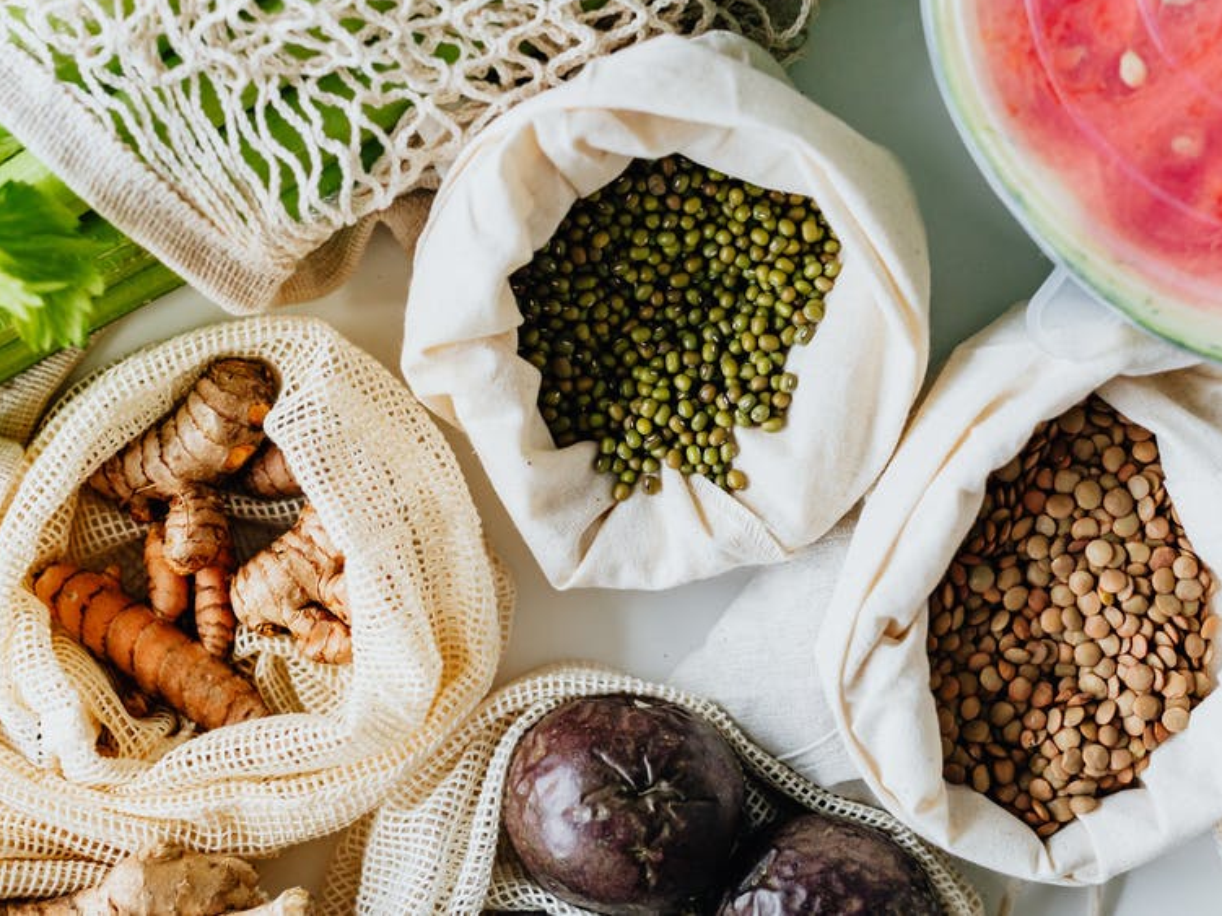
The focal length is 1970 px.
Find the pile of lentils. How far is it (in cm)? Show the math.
Position in the image: (1071, 622)
Endpoints: (1032, 825), (1110, 407)
Size in pixels = √((1110 − 1032)² + (825 − 407)²) = 425 px
Actual size ≈ 11.6 cm
Distance = focal length × actual size / size in pixels = 1970 × 11.6 / 425 = 53.8 cm
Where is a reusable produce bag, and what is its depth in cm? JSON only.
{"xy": [57, 721], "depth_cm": 53.4}
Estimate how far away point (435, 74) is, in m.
0.506
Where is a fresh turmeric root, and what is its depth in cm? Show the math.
Position in the image: (147, 646)
Endpoints: (41, 575), (254, 718)
Size in pixels = √((254 − 41)² + (718 − 575)²) = 257 px
Actual size ≈ 7.2 cm
Distance = focal length × actual size / size in pixels = 1970 × 7.2 / 257 = 55.2 cm
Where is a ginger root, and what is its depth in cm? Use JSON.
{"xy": [166, 890], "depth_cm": 53.1}
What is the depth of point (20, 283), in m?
0.465
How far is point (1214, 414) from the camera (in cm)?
52.7
